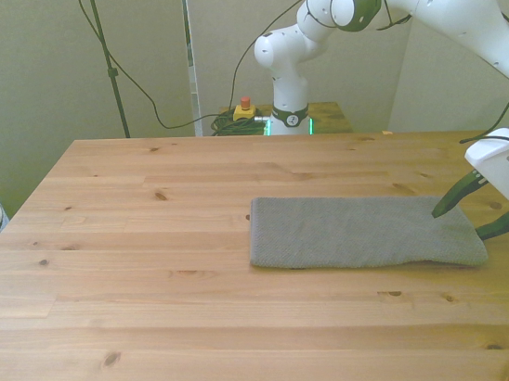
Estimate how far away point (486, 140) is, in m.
0.548
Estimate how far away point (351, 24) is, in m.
0.759
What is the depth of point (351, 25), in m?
0.762
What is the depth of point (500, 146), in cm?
52.3
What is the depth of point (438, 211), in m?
0.603
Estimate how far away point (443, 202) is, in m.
0.604
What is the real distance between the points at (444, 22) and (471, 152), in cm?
25.0
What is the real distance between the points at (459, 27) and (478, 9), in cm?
3.7
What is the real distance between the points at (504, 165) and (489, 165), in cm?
2.2
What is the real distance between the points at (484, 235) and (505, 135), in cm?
18.4
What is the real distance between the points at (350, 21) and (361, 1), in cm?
4.5
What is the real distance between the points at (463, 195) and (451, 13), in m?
0.315
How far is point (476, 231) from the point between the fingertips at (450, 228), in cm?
4.8
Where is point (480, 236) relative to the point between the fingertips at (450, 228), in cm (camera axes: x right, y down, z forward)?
4.6, 1.2, -1.1
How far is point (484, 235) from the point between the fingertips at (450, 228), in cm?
5.3
